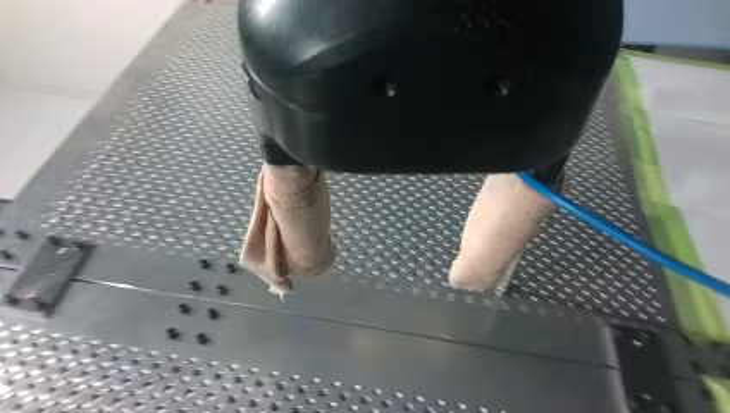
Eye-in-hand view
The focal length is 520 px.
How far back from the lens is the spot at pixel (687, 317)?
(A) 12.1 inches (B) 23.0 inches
B
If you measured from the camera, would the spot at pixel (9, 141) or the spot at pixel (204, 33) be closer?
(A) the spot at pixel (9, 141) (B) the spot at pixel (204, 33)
B
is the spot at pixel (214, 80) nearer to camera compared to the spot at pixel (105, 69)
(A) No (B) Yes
B
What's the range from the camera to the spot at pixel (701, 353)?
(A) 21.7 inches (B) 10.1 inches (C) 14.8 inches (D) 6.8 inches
A
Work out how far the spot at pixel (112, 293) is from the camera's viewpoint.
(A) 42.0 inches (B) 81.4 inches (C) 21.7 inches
C
